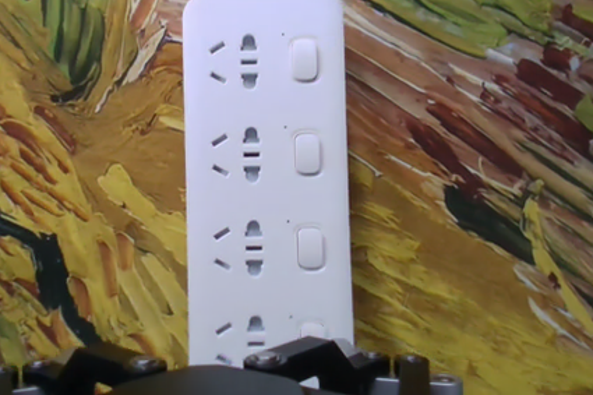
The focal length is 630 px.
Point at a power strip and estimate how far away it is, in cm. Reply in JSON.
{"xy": [264, 176], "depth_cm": 27.9}
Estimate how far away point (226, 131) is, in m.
0.28
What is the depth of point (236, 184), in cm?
27.9
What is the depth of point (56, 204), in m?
0.31
